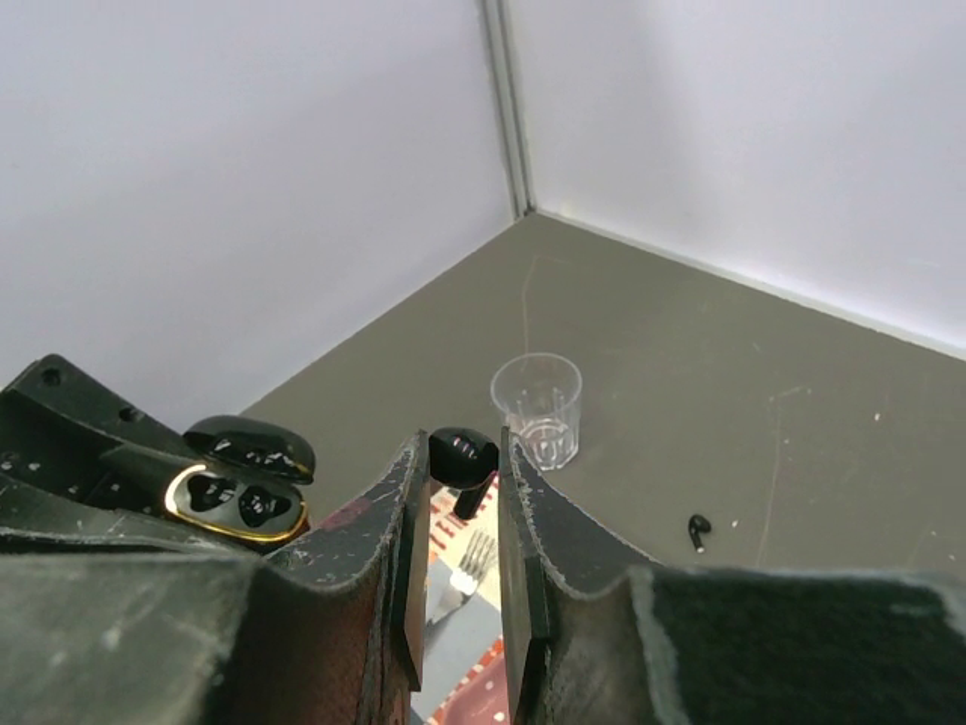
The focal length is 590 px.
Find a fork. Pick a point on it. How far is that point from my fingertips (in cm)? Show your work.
Where the fingertips would meet: at (467, 447), depth ≈ 14.9 cm
Fork: at (468, 577), depth ≈ 51.0 cm
Forward = object depth - fingertip depth = 51.0 - 14.9 = 36.1 cm
Right of the fingertips ≈ -0.8 cm
Down from the fingertips ≈ 16.1 cm
Straight-line distance = √(forward² + right² + down²) = √(36.1² + (-0.8)² + 16.1²) = 39.5 cm
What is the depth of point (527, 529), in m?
0.09
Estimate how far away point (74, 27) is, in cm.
51.3
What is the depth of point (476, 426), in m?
0.64
